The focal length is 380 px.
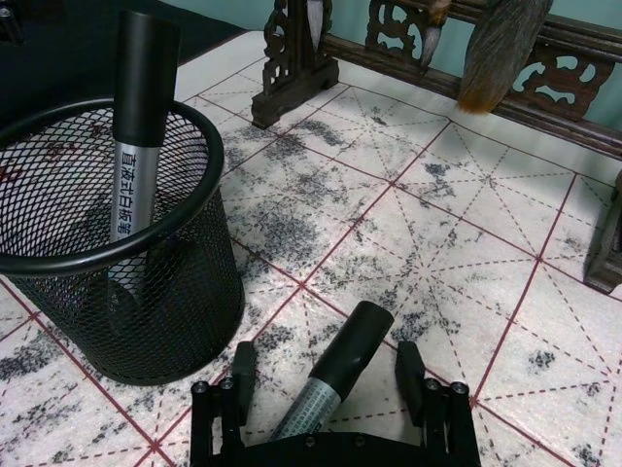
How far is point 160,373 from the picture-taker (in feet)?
0.556

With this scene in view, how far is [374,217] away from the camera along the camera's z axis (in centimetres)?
24.3

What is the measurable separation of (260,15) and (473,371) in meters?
0.409

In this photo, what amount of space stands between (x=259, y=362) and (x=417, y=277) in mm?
97

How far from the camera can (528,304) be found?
0.670ft

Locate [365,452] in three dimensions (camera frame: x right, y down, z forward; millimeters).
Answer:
(16, 62, 108)

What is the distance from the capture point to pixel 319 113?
0.320 meters

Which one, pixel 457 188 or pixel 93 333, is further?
pixel 457 188

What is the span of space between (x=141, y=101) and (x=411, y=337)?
160mm

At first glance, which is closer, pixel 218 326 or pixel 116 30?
pixel 218 326

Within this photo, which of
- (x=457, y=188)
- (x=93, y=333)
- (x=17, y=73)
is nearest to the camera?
(x=93, y=333)

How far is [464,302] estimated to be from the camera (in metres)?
0.205

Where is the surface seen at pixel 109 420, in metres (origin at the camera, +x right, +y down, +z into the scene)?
(-0.086, 0.081, 0.164)

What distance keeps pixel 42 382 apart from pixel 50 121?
0.385ft

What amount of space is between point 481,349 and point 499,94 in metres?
0.136

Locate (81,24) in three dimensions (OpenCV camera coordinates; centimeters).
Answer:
(-26.3, -24.1, 43.8)

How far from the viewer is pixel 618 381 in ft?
0.582

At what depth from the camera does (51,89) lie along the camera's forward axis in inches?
13.56

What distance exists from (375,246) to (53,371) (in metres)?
0.176

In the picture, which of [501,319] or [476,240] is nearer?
[501,319]

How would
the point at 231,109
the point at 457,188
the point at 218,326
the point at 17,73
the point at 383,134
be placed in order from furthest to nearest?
the point at 17,73, the point at 231,109, the point at 383,134, the point at 457,188, the point at 218,326

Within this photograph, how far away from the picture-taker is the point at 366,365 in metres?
0.172

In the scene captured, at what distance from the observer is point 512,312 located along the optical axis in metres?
0.201
